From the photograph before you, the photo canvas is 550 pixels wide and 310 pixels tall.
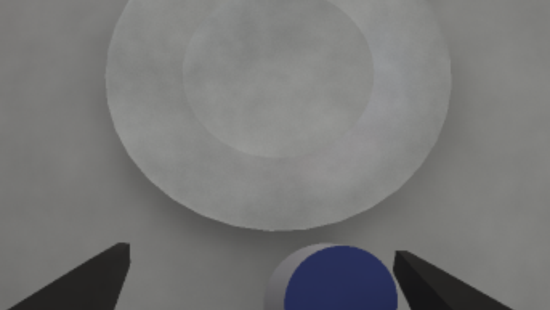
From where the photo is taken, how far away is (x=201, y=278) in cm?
26.0

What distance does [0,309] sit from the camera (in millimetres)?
253

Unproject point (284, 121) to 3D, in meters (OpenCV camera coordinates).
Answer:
(0.006, -0.019, 0.284)

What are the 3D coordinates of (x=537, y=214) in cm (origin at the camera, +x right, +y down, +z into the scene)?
(15.7, 3.6, 26.9)

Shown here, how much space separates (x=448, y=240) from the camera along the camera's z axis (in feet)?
0.873

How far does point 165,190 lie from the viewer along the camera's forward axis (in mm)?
255

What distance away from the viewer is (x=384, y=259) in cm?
26.3

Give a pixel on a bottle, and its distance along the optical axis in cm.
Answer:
(329,304), 12.6 cm

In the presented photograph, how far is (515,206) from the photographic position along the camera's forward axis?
0.271 meters

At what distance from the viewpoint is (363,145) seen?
27.4 cm

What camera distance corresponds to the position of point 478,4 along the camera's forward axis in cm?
31.6

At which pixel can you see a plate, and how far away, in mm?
(278, 77), 293 mm
